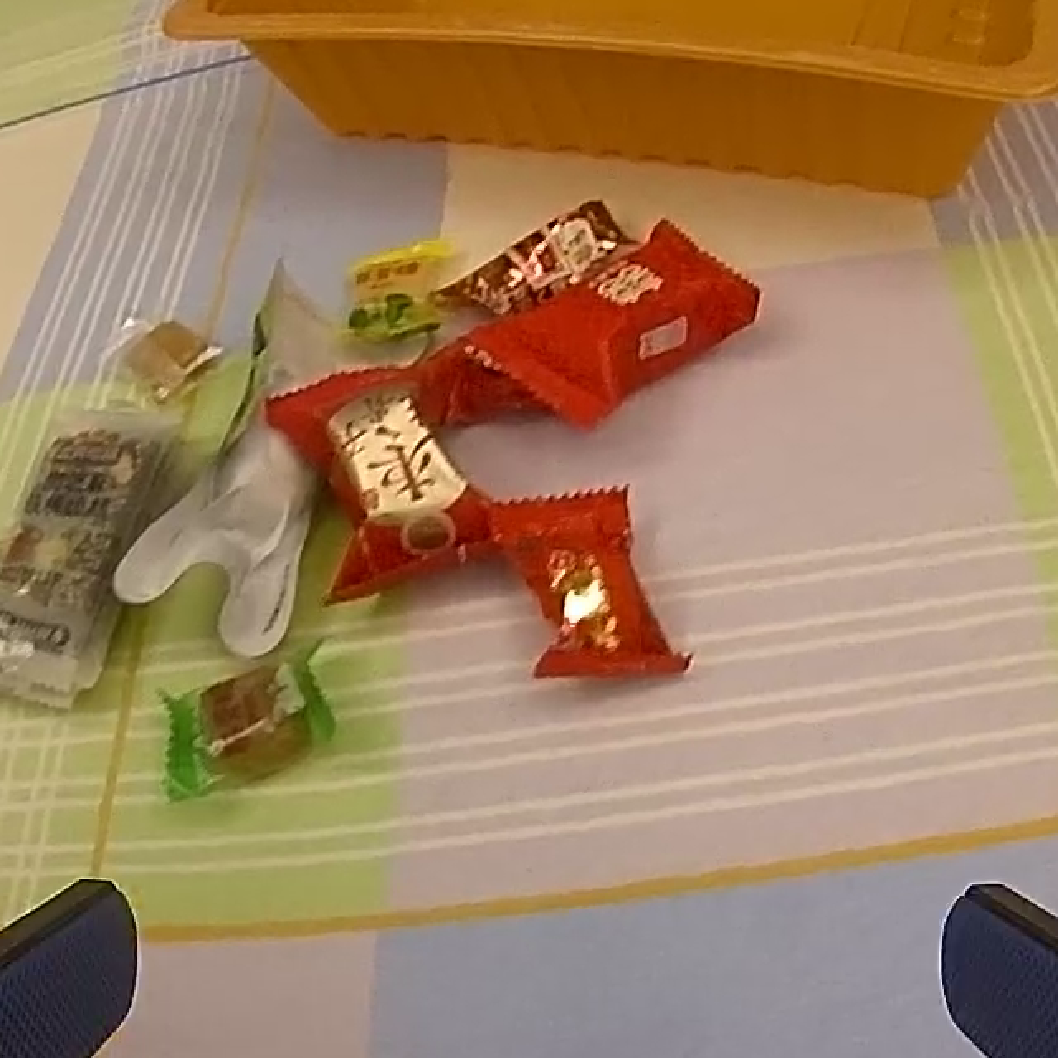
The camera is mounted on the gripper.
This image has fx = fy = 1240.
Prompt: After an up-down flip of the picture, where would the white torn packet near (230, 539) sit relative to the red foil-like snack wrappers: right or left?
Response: left

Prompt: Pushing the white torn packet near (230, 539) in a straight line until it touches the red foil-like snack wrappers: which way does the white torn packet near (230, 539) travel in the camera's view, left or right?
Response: right

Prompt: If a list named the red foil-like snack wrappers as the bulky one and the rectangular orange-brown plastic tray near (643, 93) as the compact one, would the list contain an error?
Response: yes

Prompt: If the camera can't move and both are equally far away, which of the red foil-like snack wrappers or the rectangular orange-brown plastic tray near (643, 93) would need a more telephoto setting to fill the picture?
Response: the red foil-like snack wrappers

